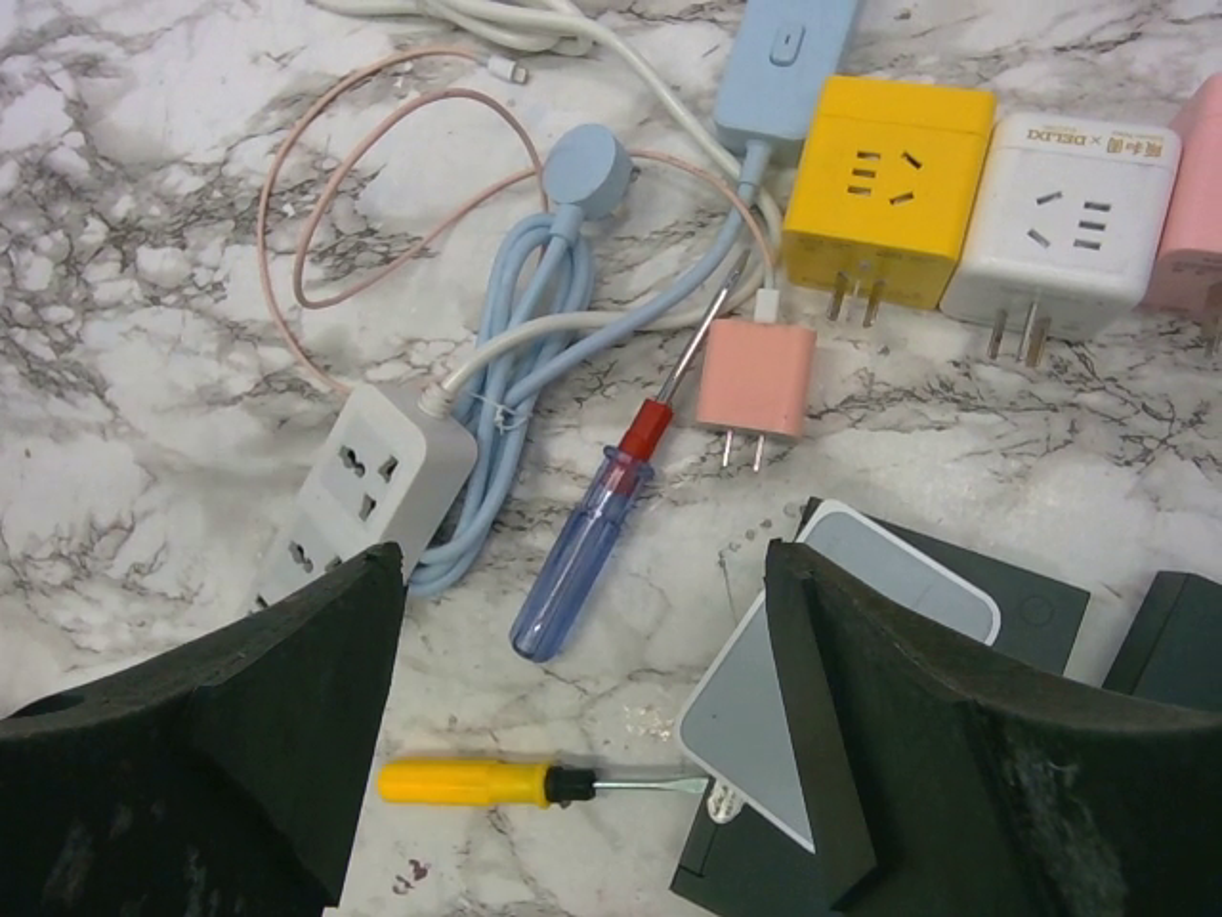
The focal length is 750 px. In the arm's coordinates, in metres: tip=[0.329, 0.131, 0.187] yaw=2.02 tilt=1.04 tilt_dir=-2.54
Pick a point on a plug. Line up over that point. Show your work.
Plug: at (1075, 191)
Where the gripper would land: (713, 569)
Gap right in the image ≈ 0.129 m
Gap up in the image ≈ 0.116 m
Image right, in the arm's axes = (cos(yaw), sin(yaw)) = (cos(2.02), sin(2.02)) = (-0.434, 0.901)
Image up, in the arm's axes = (-sin(yaw), cos(yaw)) = (-0.901, -0.434)
Move = gap right × image right + gap up × image up = 0.129 × (-0.434, 0.901) + 0.116 × (-0.901, -0.434) = (-0.161, 0.066) m
New position = tip + move = (0.329, 0.131) + (-0.161, 0.066) = (0.168, 0.197) m
Length of the move = √((-0.161)² + 0.066²) = 0.174 m
Lined up before moving (within 0.02 m)? 0.174 ≥ 0.02, so no
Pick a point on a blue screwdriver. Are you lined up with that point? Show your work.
Blue screwdriver: at (592, 530)
Where the gripper would land: (713, 569)
Gap right in the image ≈ -0.046 m
Gap up in the image ≈ 0.017 m
Image right, in the arm's axes = (cos(yaw), sin(yaw)) = (cos(2.02), sin(2.02)) = (-0.434, 0.901)
Image up, in the arm's axes = (-sin(yaw), cos(yaw)) = (-0.901, -0.434)
Move = gap right × image right + gap up × image up = -0.046 × (-0.434, 0.901) + 0.017 × (-0.901, -0.434) = (0.005, -0.049) m
New position = tip + move = (0.329, 0.131) + (0.005, -0.049) = (0.334, 0.082) m
Length of the move = √(0.005² + (-0.049)²) = 0.049 m
Lined up (within 0.02 m)? 0.049 ≥ 0.02, so no
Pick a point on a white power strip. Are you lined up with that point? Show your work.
White power strip: at (392, 467)
Where the gripper would land: (713, 569)
Gap right in the image ≈ -0.118 m
Gap up in the image ≈ 0.043 m
Image right, in the arm's axes = (cos(yaw), sin(yaw)) = (cos(2.02), sin(2.02)) = (-0.434, 0.901)
Image up, in the arm's axes = (-sin(yaw), cos(yaw)) = (-0.901, -0.434)
Move = gap right × image right + gap up × image up = -0.118 × (-0.434, 0.901) + 0.043 × (-0.901, -0.434) = (0.012, -0.125) m
New position = tip + move = (0.329, 0.131) + (0.012, -0.125) = (0.341, 0.006) m
Length of the move = √(0.012² + (-0.125)²) = 0.126 m
Lined up (within 0.02 m)? 0.126 ≥ 0.02, so no
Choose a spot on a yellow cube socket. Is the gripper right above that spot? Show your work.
Yellow cube socket: at (892, 157)
Where the gripper would land: (713, 569)
Gap right in the image ≈ 0.075 m
Gap up in the image ≈ 0.136 m
Image right, in the arm's axes = (cos(yaw), sin(yaw)) = (cos(2.02), sin(2.02)) = (-0.434, 0.901)
Image up, in the arm's axes = (-sin(yaw), cos(yaw)) = (-0.901, -0.434)
Move = gap right × image right + gap up × image up = 0.075 × (-0.434, 0.901) + 0.136 × (-0.901, -0.434) = (-0.155, 0.009) m
New position = tip + move = (0.329, 0.131) + (-0.155, 0.009) = (0.174, 0.140) m
Length of the move = √((-0.155)² + 0.009²) = 0.155 m
Lined up (within 0.02 m)? 0.155 ≥ 0.02, so no
